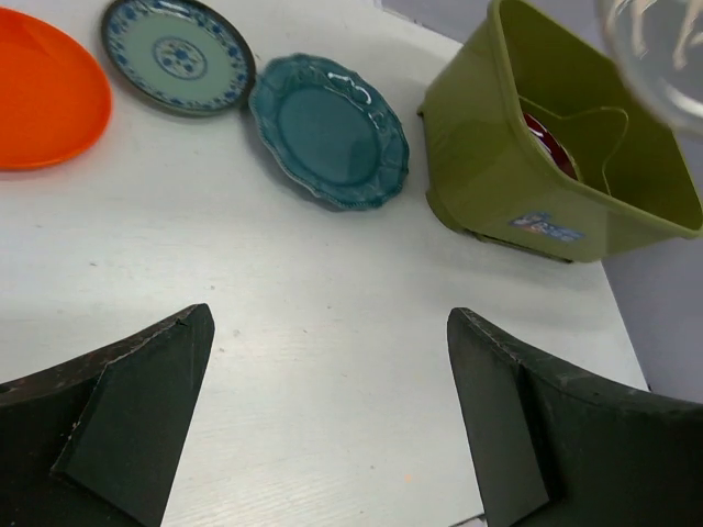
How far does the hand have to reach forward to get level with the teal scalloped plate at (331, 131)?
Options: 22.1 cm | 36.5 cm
36.5 cm
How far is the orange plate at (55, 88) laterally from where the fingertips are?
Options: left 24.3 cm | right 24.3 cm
left 24.3 cm
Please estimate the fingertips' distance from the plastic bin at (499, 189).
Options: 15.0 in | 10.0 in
15.0 in
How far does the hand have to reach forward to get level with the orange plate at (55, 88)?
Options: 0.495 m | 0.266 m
0.266 m
